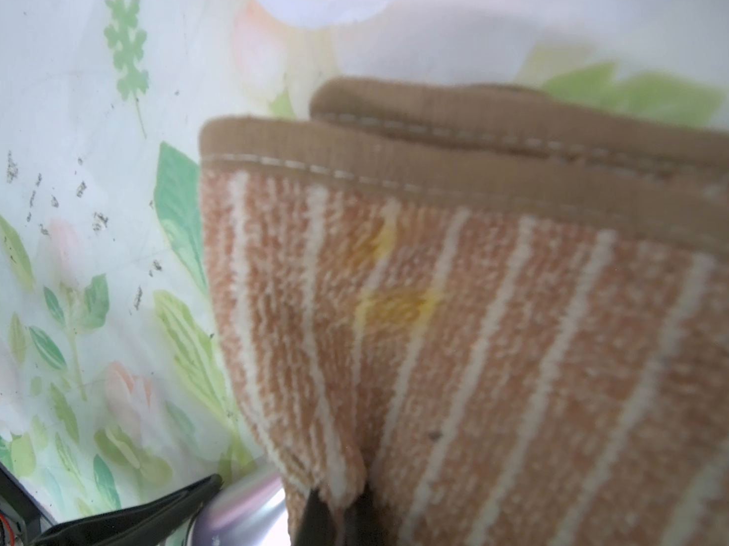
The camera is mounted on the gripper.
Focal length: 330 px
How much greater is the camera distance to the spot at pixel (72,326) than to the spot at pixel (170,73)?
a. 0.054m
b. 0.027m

a

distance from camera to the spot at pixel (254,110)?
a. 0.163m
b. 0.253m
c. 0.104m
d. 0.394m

c

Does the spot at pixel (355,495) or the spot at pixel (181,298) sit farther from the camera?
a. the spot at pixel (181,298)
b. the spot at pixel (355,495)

a

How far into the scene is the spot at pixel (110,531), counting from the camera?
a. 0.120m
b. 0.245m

a

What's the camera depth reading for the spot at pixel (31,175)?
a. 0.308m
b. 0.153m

b

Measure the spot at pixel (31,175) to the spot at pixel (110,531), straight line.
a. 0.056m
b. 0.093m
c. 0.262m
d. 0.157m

d

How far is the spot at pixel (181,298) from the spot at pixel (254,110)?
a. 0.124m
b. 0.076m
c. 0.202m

b

